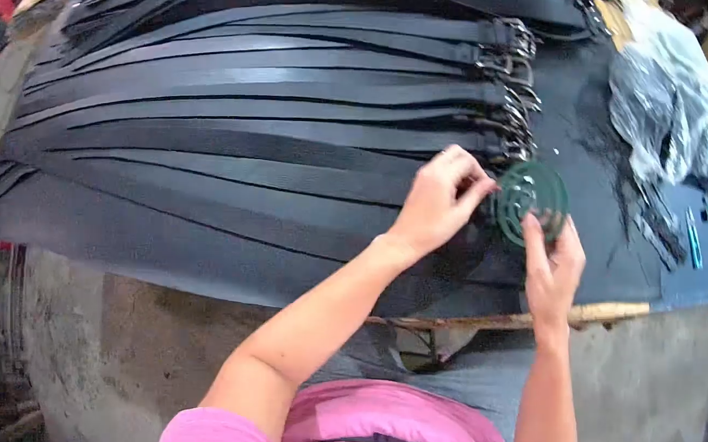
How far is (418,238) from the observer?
0.319m

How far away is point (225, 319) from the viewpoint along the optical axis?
1026mm

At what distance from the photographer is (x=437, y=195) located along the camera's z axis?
12.33 inches

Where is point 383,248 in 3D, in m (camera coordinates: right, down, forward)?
(0.028, 0.027, 0.327)

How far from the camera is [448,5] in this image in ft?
1.313

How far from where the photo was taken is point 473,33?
40.0cm

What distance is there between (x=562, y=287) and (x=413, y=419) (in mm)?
212

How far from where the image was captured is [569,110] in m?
0.397

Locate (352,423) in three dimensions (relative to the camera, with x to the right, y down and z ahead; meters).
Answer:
(-0.003, 0.223, 0.318)

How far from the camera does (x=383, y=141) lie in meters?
0.377

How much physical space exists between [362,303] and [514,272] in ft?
0.577

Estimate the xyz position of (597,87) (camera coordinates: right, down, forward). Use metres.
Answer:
(0.394, -0.210, 0.402)

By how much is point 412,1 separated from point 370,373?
1.738ft

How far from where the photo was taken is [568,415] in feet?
0.883

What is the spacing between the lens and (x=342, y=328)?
0.338m
